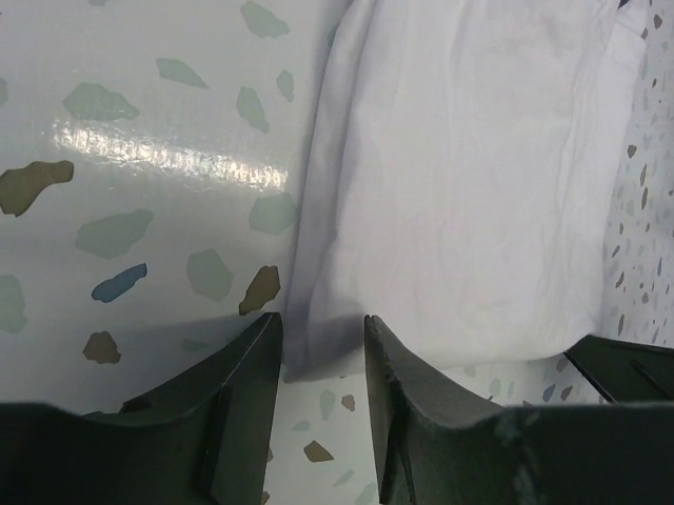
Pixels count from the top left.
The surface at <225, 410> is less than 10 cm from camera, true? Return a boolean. true
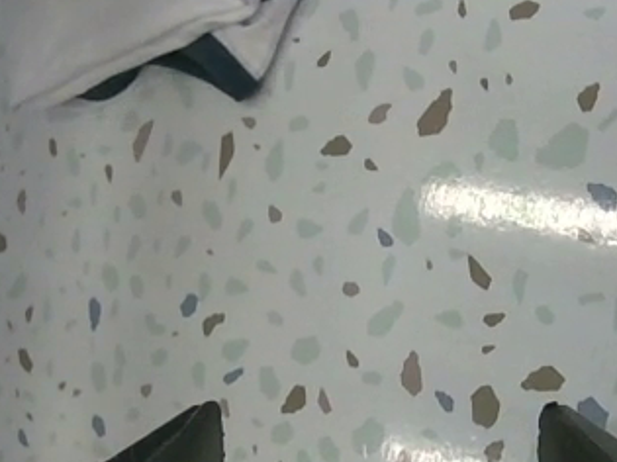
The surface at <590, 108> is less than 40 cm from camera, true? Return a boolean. true
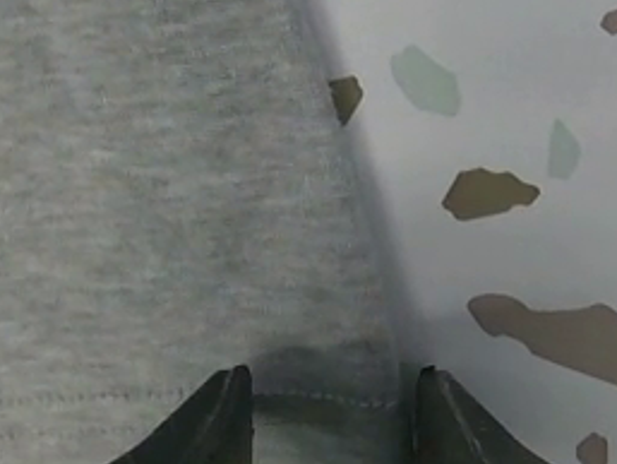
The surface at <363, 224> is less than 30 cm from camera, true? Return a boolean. true
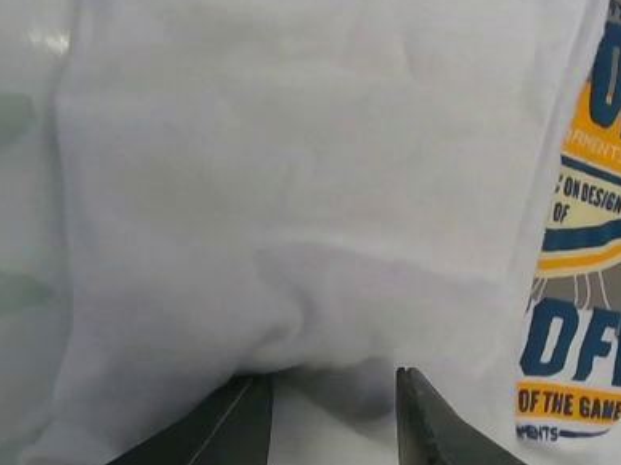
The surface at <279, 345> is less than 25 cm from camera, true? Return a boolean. true
